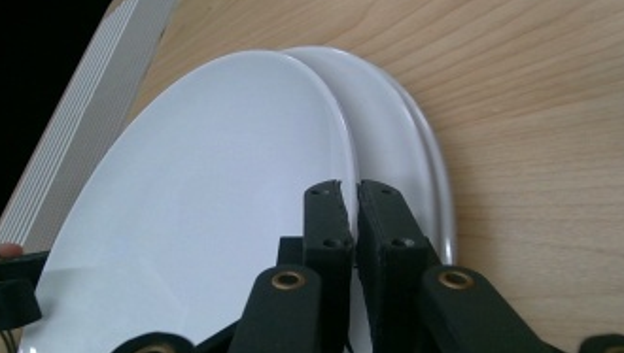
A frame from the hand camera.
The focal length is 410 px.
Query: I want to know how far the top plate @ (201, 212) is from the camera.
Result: Approximately 19.0 centimeters.
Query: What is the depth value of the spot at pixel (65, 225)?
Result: Approximately 22.6 centimeters.
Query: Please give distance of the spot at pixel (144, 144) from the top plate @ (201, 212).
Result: Approximately 6.2 centimeters.
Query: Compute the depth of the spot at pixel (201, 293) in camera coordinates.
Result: Approximately 16.8 centimeters.
